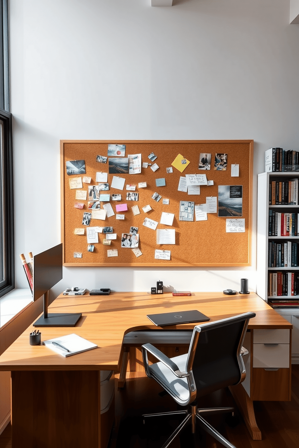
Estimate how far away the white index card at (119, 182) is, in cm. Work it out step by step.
Opposite edges: (111, 181), (124, 184)
Physical size ≈ 11.1 cm
Size in pixels = sqrt((124 - 111)^2 + (184 - 181)^2) = 13 px
Focal length ≈ 340 px
Depth = focal length * physical size / size in pixels = 340 * 11.1 / 13 = 290.3 cm
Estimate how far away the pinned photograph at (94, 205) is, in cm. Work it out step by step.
Opposite edges: (87, 205), (100, 204)
Physical size ≈ 10.9 cm
Size in pixels = sqrt((100 - 87)^2 + (205 - 204)^2) = 13 px
Depth = focal length * physical size / size in pixels = 340 * 10.9 / 13 = 285.1 cm
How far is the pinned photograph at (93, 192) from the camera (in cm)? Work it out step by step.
Opposite edges: (93, 185), (93, 200)
Physical size ≈ 13.4 cm
Size in pixels = 200 - 185 = 15 px
Depth = focal length * physical size / size in pixels = 340 * 13.4 / 15 = 303.7 cm
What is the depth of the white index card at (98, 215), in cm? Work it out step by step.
Opposite edges: (91, 214), (106, 214)
Physical size ≈ 12.8 cm
Size in pixels = 106 - 91 = 15 px
Depth = focal length * physical size / size in pixels = 340 * 12.8 / 15 = 290.1 cm
